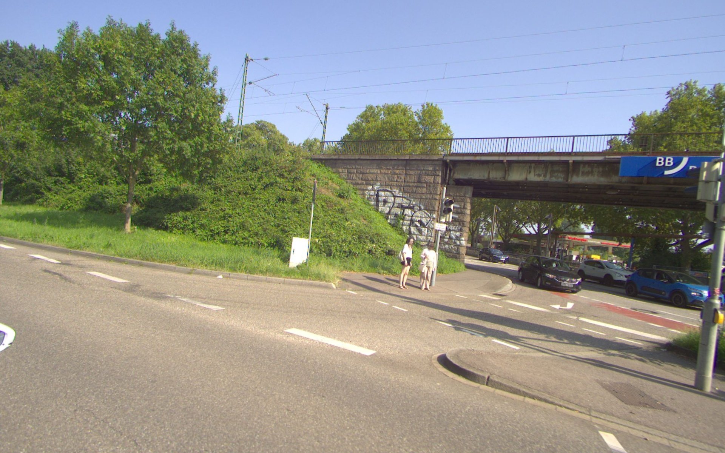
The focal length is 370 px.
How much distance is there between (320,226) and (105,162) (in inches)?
341

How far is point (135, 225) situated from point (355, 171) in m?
13.3

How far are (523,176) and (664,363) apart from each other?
52.6 ft

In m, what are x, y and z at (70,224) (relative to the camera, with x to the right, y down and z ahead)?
(-13.88, -0.54, 17.62)

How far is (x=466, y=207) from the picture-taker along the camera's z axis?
859 inches

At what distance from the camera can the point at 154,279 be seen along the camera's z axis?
8.93 m

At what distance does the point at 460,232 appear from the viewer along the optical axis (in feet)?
71.8

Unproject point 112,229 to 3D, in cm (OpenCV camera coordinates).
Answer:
(-1118, -30, 1654)

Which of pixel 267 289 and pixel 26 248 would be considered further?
pixel 26 248

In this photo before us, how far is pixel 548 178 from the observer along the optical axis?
801 inches

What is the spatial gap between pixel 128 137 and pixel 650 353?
656 inches

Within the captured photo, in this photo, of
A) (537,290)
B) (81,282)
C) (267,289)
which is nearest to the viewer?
(81,282)

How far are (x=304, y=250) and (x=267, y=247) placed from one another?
9.23 ft

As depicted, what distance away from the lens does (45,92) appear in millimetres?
13098

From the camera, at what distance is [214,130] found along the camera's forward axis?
1475cm

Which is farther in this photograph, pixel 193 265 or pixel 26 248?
pixel 26 248

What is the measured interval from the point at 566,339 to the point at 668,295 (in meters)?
13.1

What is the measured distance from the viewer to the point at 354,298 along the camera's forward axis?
9654 millimetres

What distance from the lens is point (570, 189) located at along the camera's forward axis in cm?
2125

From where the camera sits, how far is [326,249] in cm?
1572

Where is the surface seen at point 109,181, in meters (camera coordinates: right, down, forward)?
(-17.36, -3.60, 25.37)

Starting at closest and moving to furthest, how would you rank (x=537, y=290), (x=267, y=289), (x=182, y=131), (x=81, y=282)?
(x=81, y=282) < (x=267, y=289) < (x=182, y=131) < (x=537, y=290)

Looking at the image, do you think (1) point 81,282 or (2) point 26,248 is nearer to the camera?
(1) point 81,282
